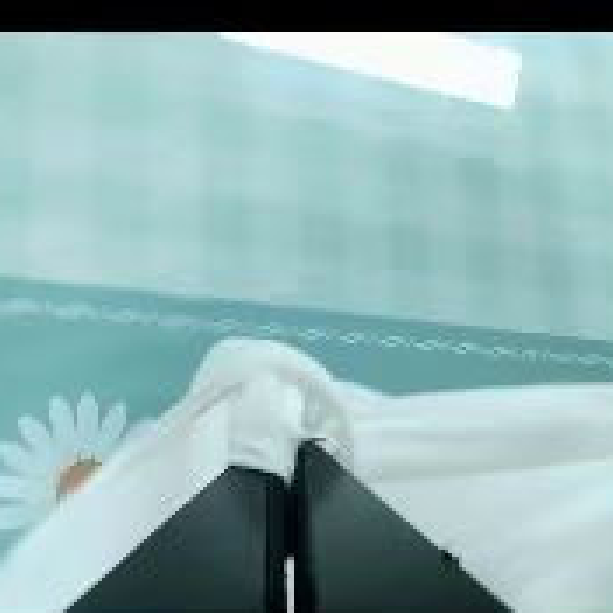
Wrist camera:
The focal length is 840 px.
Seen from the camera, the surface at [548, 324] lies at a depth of 707 millimetres.
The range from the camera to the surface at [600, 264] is 752 millimetres.
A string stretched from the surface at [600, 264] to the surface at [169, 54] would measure 413 millimetres.
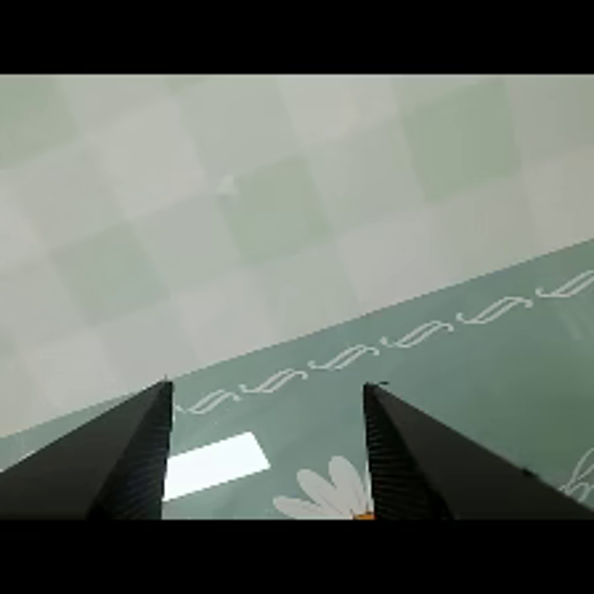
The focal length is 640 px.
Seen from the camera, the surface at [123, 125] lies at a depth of 254 millimetres.
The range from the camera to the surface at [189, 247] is 277 millimetres.
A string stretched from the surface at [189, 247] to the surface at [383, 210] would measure 84 millimetres.
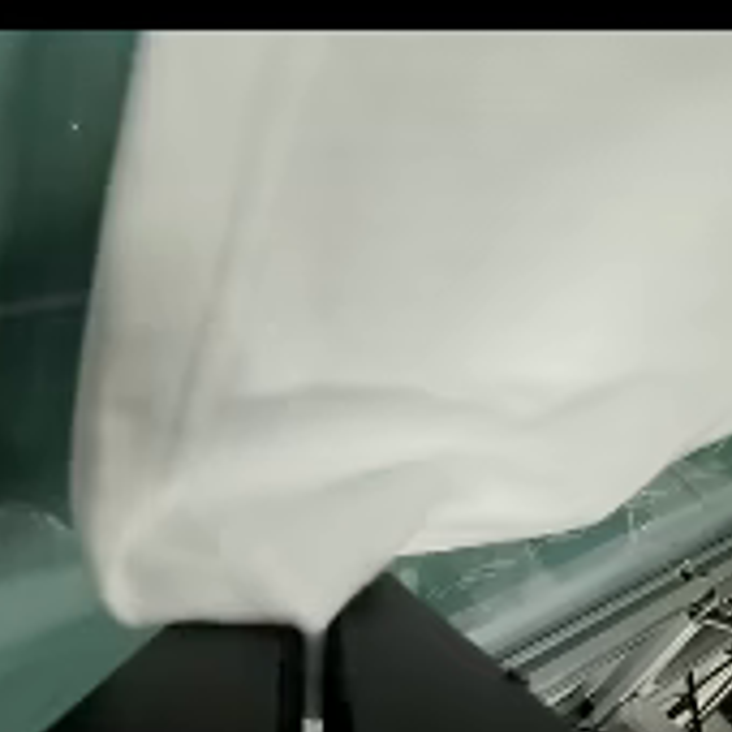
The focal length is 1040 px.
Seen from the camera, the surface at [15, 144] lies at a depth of 92 millimetres.
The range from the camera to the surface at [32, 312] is 106 millimetres.
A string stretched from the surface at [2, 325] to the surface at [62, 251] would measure 10 millimetres.
